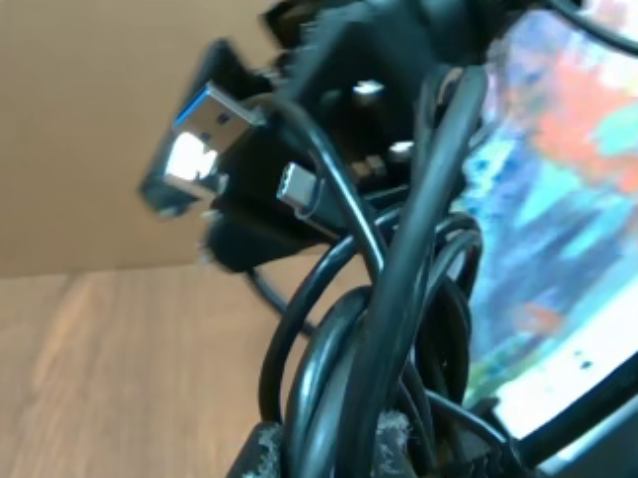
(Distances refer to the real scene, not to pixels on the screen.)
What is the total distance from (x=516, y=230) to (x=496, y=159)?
0.136 meters

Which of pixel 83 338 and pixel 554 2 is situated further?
pixel 83 338

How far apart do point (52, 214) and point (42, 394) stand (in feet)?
0.886

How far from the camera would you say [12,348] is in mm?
775

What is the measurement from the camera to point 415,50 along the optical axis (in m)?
0.189

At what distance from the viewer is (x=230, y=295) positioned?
0.888 meters

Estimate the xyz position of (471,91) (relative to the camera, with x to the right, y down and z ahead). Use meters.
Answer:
(0.022, -0.021, 0.092)

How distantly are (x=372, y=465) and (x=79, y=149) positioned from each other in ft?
2.730

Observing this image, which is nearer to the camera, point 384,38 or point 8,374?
point 384,38

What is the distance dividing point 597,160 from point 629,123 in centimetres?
7.4

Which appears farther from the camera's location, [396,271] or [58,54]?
[58,54]

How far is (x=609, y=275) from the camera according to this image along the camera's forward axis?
3.702ft

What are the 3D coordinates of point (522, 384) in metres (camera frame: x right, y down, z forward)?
(0.142, 0.101, 0.442)

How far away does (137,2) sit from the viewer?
768mm

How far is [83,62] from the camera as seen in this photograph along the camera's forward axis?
2.588ft

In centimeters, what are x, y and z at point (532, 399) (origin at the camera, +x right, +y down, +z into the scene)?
(14.2, 10.7, 42.2)

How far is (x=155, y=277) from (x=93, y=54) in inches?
12.41

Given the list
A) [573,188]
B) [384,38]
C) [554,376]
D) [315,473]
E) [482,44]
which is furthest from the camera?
[573,188]

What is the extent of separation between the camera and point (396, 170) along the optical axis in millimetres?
196

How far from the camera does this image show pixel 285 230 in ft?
0.632

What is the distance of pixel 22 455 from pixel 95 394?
0.100m

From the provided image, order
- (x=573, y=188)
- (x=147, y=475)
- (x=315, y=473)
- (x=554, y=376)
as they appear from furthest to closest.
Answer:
(x=573, y=188) > (x=147, y=475) > (x=554, y=376) > (x=315, y=473)

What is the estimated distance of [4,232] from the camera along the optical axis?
875mm
